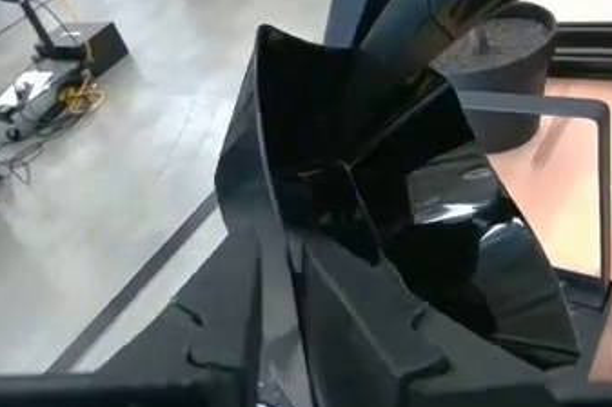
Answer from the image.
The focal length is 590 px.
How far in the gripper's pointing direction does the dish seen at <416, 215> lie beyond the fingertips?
55 mm
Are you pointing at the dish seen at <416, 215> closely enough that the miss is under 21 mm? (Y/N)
N
